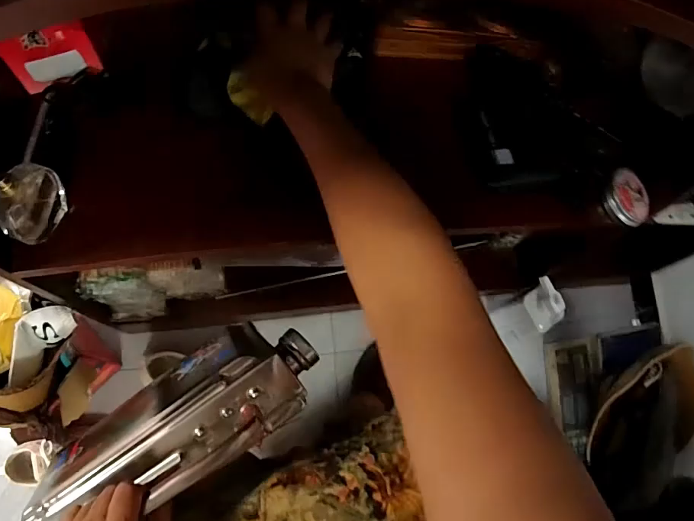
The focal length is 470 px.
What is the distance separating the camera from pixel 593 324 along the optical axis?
3.115 ft

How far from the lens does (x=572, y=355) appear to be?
0.907m

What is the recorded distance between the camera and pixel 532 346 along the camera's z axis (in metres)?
0.902

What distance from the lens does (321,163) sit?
38.1 cm

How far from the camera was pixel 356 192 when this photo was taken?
1.138ft

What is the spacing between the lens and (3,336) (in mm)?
535

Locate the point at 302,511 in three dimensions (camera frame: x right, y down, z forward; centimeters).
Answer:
(-2.9, 21.9, 37.0)

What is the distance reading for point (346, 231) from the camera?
0.355m

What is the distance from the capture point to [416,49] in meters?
0.505

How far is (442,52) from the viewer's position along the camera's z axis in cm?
51.6
